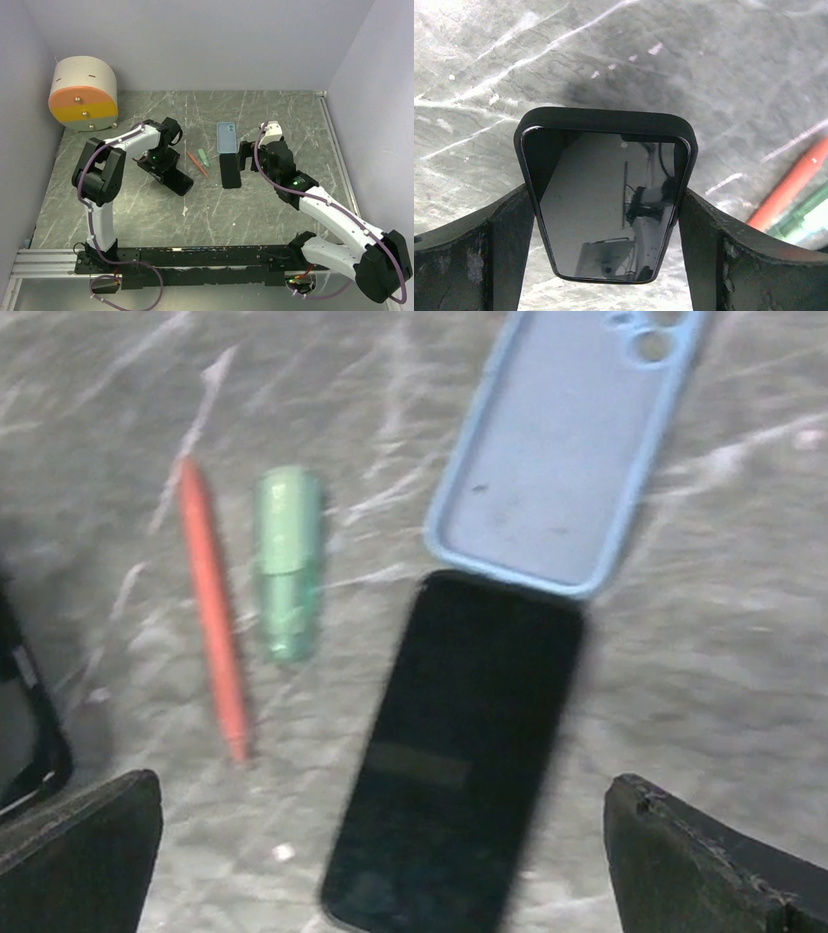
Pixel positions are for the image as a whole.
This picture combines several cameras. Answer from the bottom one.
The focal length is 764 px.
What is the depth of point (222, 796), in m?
0.317
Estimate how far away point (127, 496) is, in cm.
35.7
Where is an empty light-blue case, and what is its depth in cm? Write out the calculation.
Position in the image: (565, 426)
Endpoints: (481, 383), (658, 449)
Apparent span = √((658 - 481)² + (449 - 383)²) = 189 px
Physical span ≈ 8.0 cm
Distance from the camera = focal length · physical span / apparent span = 764 · 8.0 / 189 = 32.3 cm
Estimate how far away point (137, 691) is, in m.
0.335
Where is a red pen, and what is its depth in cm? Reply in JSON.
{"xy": [215, 610], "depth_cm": 32.5}
